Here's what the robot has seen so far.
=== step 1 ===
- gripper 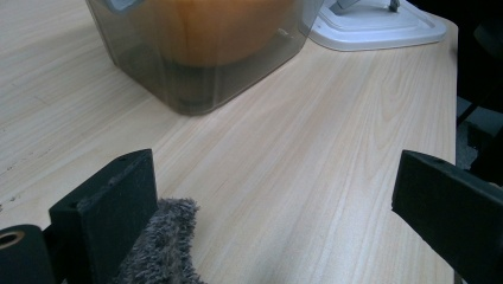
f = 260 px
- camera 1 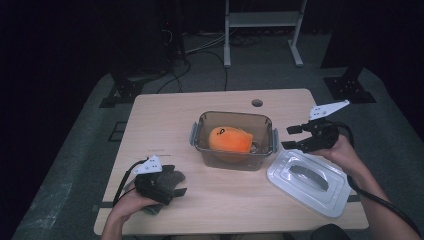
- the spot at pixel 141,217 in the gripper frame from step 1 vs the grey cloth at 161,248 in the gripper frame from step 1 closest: The spot at pixel 141,217 in the gripper frame from step 1.
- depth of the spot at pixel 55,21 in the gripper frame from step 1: 28.0 cm.
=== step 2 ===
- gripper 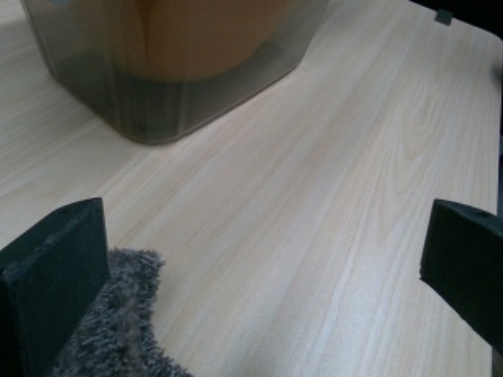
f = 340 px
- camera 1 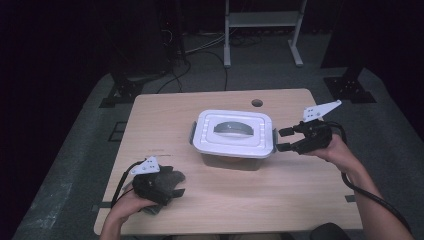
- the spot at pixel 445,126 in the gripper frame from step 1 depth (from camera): 26.4 cm.
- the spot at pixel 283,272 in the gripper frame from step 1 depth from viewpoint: 15.4 cm.
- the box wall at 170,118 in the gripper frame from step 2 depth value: 20.8 cm.
